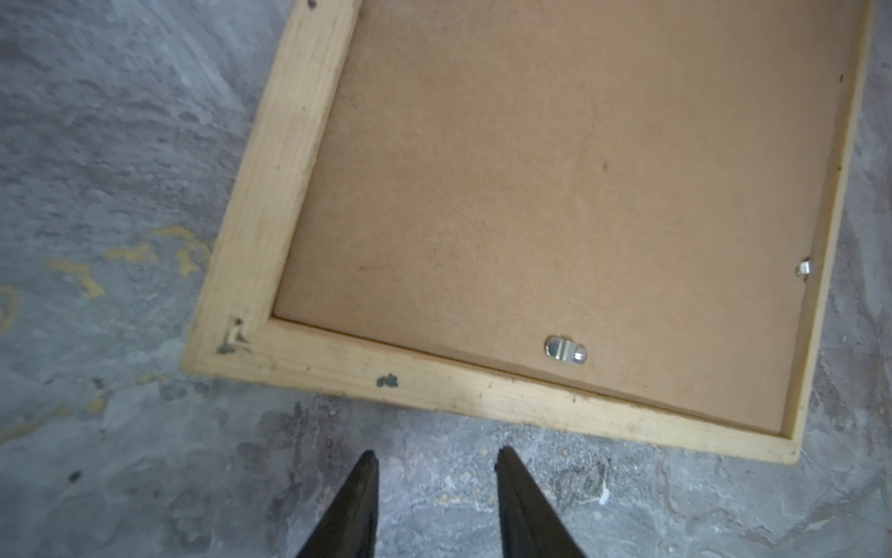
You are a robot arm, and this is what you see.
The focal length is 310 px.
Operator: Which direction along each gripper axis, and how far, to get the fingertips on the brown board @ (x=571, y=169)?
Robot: 5.6 cm to the right / 7.1 cm up / 7.0 cm forward
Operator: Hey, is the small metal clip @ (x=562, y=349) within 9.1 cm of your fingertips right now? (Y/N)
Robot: Y
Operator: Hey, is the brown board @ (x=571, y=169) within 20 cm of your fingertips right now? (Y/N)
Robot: Y
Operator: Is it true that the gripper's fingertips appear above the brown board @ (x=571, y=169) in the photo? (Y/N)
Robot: N
